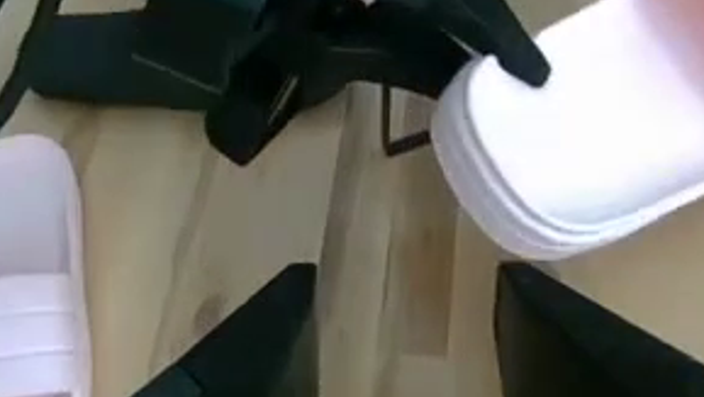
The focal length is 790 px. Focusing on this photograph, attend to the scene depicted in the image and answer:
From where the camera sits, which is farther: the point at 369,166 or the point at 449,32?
the point at 369,166

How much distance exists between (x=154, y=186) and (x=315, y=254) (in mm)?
131

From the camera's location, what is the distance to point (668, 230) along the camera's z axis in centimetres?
36.2

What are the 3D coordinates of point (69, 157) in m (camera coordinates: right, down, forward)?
(-0.209, -0.031, 0.581)

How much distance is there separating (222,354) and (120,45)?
0.563 meters

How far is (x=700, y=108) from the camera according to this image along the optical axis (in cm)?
32.1

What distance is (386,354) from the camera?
0.489m

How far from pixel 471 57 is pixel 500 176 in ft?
0.155

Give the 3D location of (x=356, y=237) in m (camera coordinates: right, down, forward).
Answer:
(0.003, 0.026, 0.535)

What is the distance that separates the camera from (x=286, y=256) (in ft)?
1.737

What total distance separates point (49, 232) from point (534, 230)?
350 mm

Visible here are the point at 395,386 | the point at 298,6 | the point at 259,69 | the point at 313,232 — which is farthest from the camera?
the point at 313,232

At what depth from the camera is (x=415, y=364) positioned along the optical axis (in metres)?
0.485

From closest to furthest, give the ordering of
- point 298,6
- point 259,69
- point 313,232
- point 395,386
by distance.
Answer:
point 298,6 < point 259,69 < point 395,386 < point 313,232

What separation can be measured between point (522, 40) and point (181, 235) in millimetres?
322

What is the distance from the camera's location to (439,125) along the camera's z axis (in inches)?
11.38

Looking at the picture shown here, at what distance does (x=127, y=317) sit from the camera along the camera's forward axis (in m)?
0.510

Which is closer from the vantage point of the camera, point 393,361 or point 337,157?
point 393,361

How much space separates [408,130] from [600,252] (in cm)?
24.6

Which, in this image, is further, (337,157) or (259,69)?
(337,157)

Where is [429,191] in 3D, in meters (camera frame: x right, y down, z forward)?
(0.054, -0.005, 0.552)

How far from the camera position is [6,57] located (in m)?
0.638

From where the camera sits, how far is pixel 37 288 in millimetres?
460
